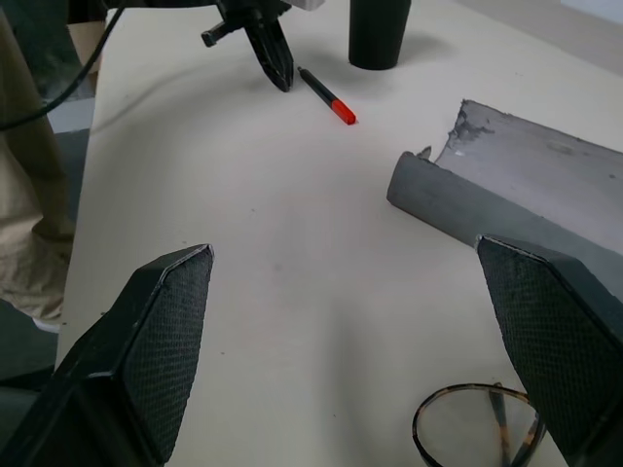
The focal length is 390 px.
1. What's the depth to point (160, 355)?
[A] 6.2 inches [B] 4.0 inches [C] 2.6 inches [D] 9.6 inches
[C]
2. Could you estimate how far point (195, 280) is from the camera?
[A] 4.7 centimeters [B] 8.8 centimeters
[B]
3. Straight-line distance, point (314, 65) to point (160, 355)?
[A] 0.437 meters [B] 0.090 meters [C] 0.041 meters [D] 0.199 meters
[A]
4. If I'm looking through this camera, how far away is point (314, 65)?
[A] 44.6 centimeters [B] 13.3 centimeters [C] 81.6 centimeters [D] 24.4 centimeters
[A]
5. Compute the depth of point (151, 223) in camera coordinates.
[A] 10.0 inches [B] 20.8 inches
[A]
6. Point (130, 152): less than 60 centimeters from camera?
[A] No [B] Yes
[B]
